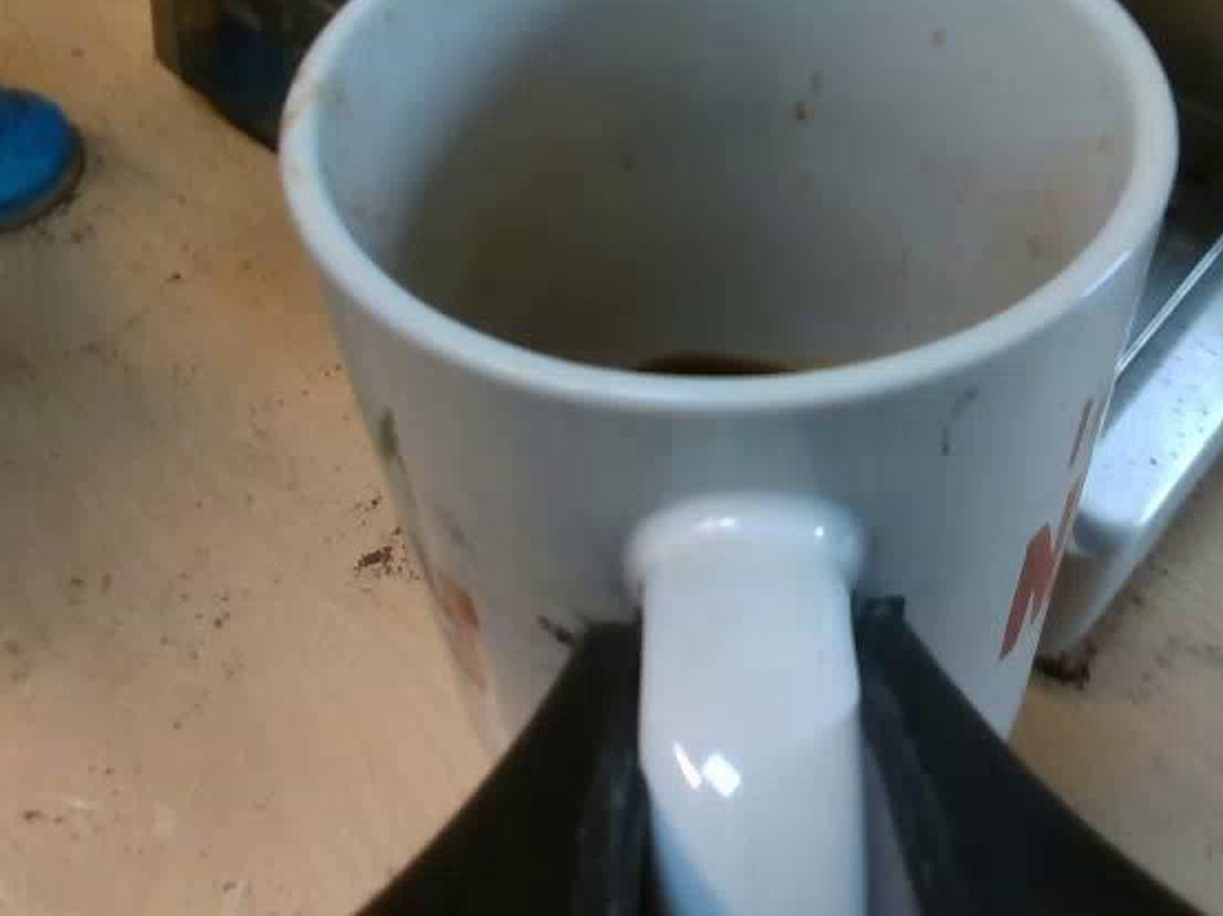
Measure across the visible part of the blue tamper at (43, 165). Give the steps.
Physical size ≈ 3.6 cm
Edges: (43, 96), (43, 215)
Apparent size = 215 - 96 = 119 px
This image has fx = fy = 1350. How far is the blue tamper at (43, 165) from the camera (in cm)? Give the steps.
Distance = focal length · physical size / apparent size = 1350 · 3.6 / 119 = 40.8 cm
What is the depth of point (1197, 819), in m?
0.31
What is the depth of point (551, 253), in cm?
17.2
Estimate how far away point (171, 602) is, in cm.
33.8
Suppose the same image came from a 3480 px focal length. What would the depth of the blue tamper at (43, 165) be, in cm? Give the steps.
Distance = focal length · physical size / apparent size = 3480 · 3.6 / 119 = 105.3 cm
